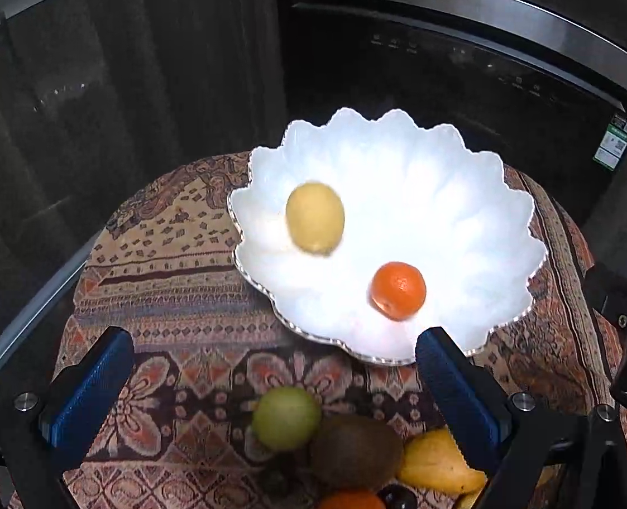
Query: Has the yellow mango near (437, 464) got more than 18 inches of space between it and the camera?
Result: nope
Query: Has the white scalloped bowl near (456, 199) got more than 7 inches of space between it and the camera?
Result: yep
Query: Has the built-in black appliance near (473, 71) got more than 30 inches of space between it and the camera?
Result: nope
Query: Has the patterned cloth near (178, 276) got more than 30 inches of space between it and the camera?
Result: nope
